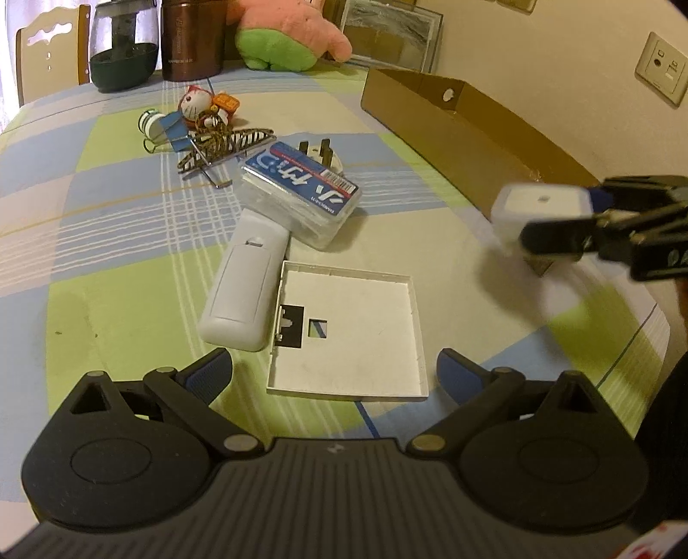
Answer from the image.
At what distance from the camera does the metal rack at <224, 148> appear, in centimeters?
28.2 cm.

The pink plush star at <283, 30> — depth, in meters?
0.400 m.

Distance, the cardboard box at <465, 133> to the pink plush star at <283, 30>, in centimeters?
34.4 cm.

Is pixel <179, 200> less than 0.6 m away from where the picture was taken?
Yes.

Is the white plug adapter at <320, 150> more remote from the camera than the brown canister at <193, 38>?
No.

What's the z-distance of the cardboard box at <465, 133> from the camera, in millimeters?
283 mm.

